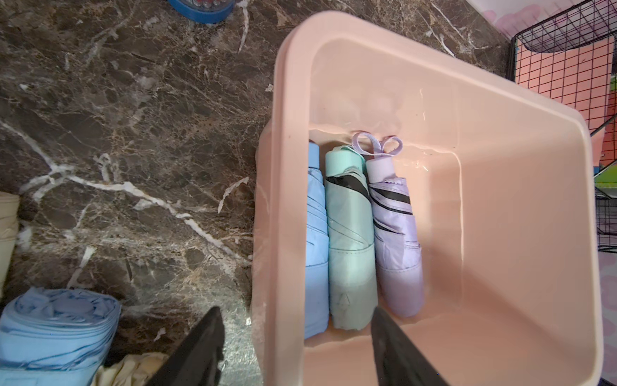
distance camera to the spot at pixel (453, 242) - 12.1 inches
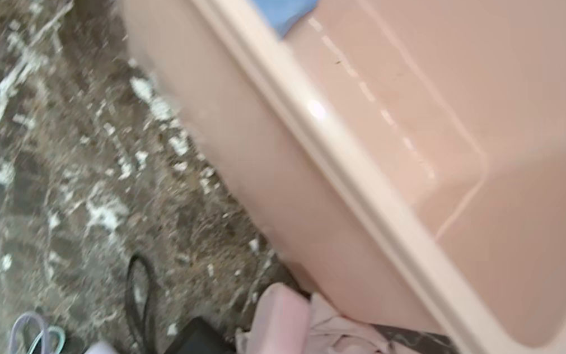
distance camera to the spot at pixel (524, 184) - 12.0 inches
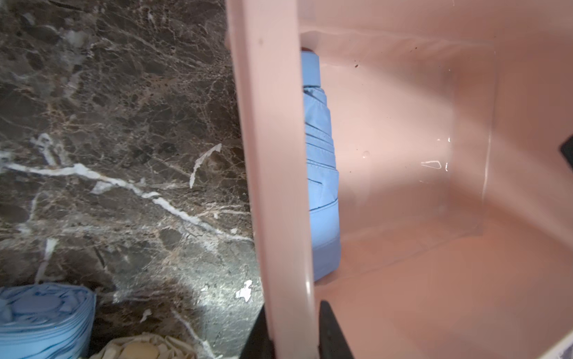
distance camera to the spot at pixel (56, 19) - 6.5 inches
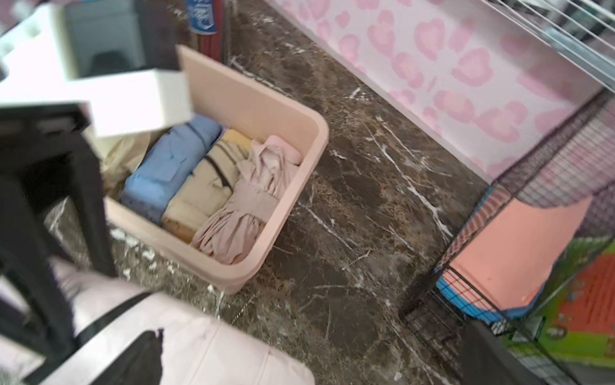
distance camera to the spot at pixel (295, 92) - 24.1 inches
